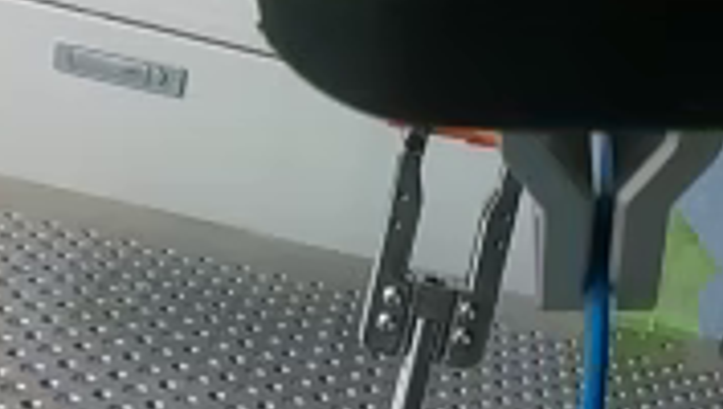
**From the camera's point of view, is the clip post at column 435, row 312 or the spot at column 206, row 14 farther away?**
The farther one is the spot at column 206, row 14.

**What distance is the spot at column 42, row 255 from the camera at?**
About 62.3 cm.

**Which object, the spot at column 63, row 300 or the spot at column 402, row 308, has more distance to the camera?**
It would be the spot at column 63, row 300.

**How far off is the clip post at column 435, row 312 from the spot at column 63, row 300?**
About 30.6 cm, straight-line.

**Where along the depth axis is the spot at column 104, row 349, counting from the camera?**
Around 53.1 cm.

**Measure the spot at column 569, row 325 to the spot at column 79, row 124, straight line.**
About 65.4 cm apart.

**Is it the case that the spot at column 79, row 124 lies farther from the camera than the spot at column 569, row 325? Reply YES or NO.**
YES

